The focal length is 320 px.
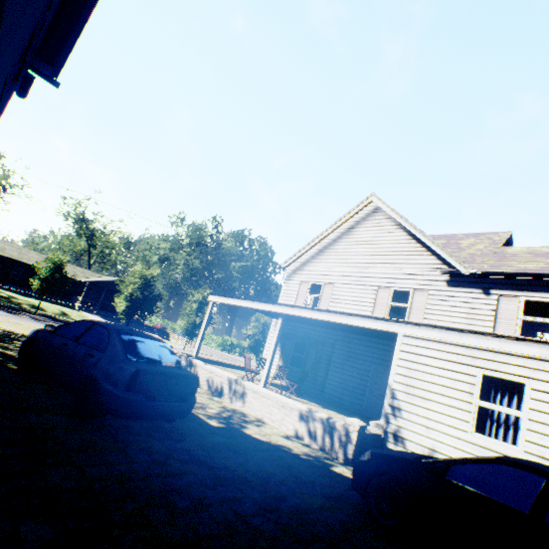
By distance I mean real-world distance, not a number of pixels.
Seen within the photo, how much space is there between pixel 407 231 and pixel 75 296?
48.8m

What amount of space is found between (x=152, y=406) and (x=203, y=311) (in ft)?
83.3

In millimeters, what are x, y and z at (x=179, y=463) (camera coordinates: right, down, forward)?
(-1476, 2933, 4830)

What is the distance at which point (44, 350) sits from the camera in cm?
684

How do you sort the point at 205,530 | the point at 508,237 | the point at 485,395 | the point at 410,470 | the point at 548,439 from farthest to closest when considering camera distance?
the point at 508,237 → the point at 485,395 → the point at 548,439 → the point at 410,470 → the point at 205,530

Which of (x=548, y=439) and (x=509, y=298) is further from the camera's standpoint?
(x=509, y=298)

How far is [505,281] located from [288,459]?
11170 millimetres

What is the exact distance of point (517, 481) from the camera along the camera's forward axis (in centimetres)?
391

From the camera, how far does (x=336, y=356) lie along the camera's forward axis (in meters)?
16.1

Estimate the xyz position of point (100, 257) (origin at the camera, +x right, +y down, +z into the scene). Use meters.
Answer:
(-43.53, -4.37, 79.26)

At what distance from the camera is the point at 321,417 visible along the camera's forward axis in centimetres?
838

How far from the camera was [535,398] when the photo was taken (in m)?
7.00

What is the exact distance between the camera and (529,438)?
22.4ft

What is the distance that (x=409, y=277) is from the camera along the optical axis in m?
15.2

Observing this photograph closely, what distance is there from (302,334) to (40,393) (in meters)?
13.4

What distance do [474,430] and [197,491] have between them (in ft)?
22.8

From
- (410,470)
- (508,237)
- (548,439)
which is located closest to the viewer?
(410,470)

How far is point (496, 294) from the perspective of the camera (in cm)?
1258

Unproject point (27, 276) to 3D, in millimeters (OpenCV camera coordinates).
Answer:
(-34940, 342, 44477)

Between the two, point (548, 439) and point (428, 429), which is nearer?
point (548, 439)

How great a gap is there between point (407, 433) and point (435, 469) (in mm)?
4491

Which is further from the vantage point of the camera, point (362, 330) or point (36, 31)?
point (362, 330)

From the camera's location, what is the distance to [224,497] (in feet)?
13.8
